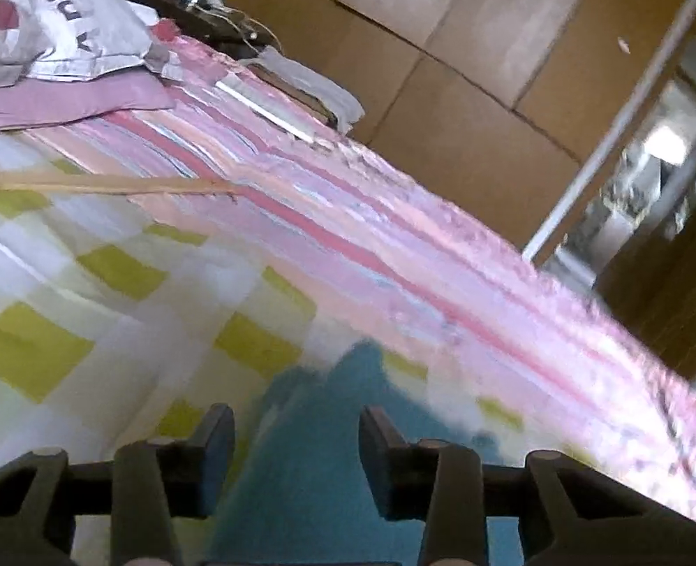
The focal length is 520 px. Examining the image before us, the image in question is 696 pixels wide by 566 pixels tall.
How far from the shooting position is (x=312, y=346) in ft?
1.244

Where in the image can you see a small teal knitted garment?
(329, 476)

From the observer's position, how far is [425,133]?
210.6 centimetres

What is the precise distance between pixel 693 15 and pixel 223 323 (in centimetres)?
301.6

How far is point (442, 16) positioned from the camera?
1891 millimetres

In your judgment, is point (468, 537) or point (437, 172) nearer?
point (468, 537)

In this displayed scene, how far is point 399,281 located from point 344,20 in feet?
5.642

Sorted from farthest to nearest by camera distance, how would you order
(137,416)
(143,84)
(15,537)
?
(143,84) → (137,416) → (15,537)

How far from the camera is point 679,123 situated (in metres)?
3.690

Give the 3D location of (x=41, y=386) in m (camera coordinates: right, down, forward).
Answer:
(-0.143, 0.049, 0.211)

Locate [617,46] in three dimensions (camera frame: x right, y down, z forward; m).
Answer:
(1.162, -0.994, 1.836)

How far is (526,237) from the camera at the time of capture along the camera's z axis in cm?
225.6

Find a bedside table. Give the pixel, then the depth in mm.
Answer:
(203,24), 1117 mm

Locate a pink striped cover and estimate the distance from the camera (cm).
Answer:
[364, 231], 67.4 cm

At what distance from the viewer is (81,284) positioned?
28.8 cm

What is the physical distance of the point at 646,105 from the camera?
7.878 ft

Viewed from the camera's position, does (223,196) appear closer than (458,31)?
Yes

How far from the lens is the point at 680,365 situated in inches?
90.89

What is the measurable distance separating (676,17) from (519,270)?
1730 millimetres

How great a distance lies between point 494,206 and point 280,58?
1.194m
